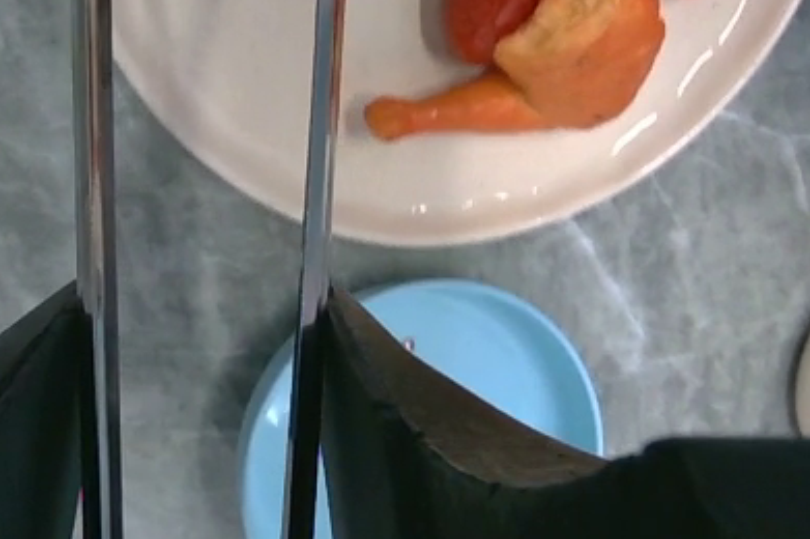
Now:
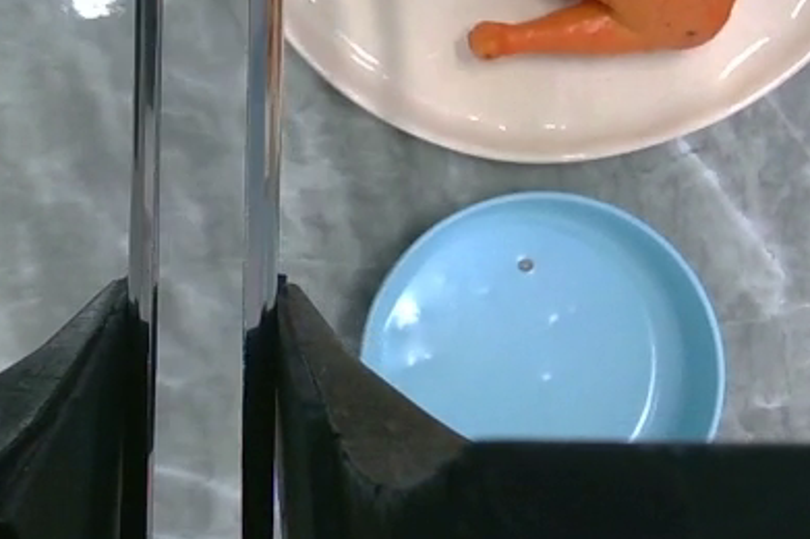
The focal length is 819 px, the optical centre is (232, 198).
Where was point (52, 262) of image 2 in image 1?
out of view
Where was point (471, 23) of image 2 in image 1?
[366, 96]
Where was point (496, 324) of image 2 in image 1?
hidden
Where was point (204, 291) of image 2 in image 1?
hidden
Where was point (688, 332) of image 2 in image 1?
[567, 411]
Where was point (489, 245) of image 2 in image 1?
hidden
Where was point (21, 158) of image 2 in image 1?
out of view
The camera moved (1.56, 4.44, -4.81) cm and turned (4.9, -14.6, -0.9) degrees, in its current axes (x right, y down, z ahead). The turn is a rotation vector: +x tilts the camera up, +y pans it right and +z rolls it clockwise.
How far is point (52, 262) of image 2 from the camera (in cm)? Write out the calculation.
Match in image 1: out of view, so can't triangulate
Estimated depth ≈ 28.8 cm
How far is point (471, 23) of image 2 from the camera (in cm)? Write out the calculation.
Match in image 1: (366, 96)
Lens distortion: small
Without the rotation = (366, 96) rotated by (-4.9, 14.6, 0.9) degrees = (594, 166)
Disparity in y = 166 − 23 = 143 px
Pixels from centre = 166 − 198 = -32 px
Depth = (focal length × move down − pixels from centre × move ahead) ÷ disparity = (819 × 4.44 − (-32) × (-4.81)) ÷ 143 = (3636.36 − 153.92) ÷ 143 = 3482.44 ÷ 143 = 24.4 cm
